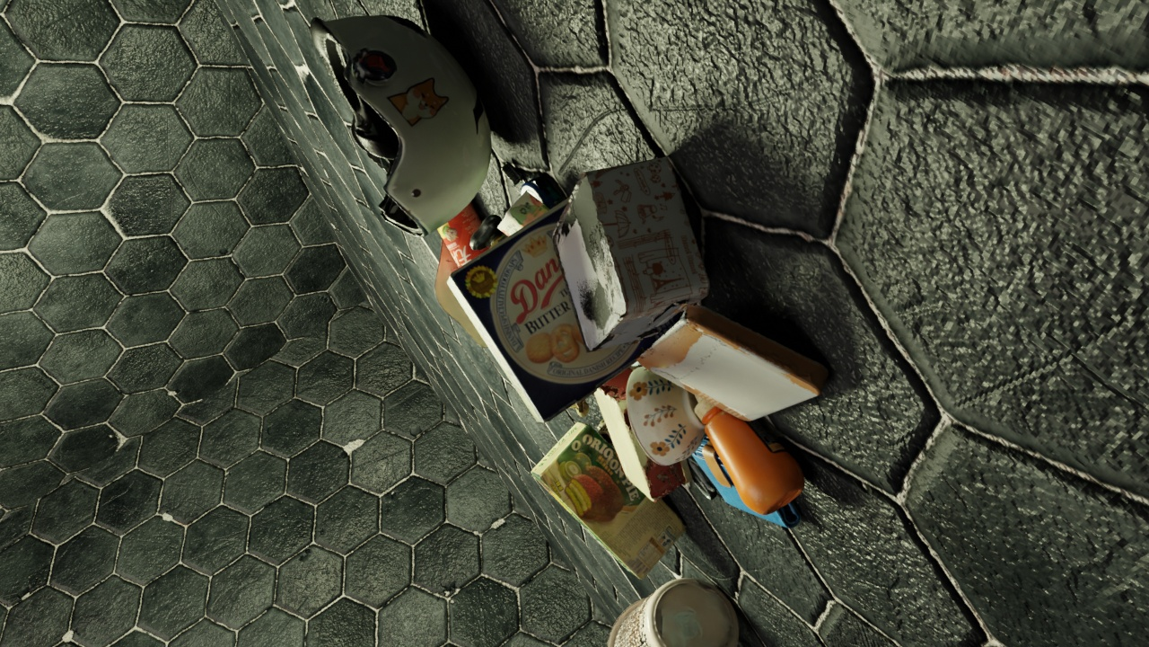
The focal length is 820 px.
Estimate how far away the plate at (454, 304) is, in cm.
137.9
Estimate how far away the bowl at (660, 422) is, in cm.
90.4
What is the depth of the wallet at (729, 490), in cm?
93.1
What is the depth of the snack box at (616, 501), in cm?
128.7
